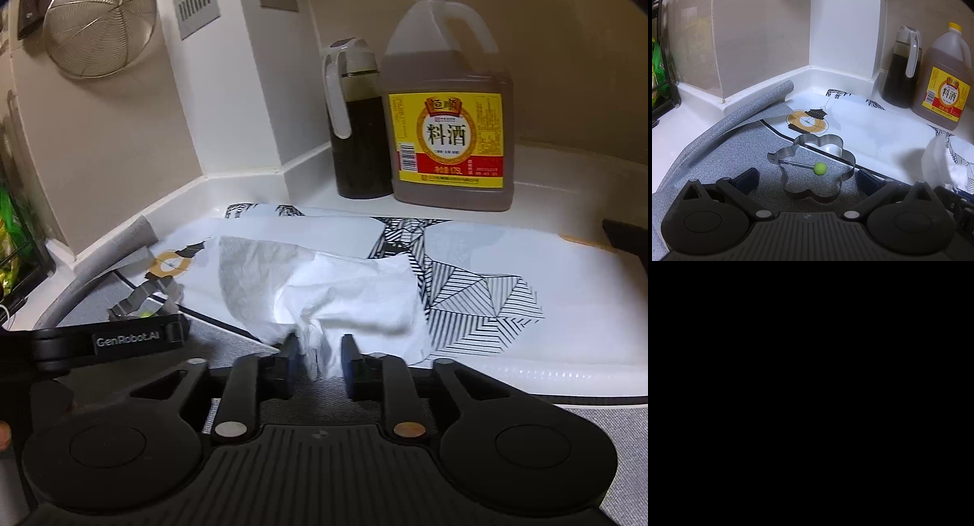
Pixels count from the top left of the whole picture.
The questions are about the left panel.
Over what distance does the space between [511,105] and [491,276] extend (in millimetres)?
184

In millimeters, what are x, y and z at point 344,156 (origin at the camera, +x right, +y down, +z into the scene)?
(27, -133, 337)

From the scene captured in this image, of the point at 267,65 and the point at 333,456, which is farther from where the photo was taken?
the point at 267,65

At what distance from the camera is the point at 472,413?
5.9cm

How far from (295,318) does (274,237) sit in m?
0.156

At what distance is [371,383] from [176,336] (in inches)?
4.43

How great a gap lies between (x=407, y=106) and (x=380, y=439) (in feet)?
0.960

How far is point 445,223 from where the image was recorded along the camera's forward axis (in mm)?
224

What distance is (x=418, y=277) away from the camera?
19.3 centimetres

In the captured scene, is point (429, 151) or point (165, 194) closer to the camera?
point (429, 151)

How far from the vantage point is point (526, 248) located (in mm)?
178

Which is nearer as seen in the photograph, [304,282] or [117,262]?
[304,282]

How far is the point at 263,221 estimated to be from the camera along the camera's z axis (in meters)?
0.331

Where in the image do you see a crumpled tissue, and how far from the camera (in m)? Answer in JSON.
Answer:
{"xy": [324, 292], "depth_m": 0.158}

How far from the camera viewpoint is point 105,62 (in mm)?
227

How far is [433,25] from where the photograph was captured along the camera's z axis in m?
0.205

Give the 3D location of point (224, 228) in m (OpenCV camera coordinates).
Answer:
(-0.117, -0.050, 0.351)

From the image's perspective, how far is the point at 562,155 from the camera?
269 mm
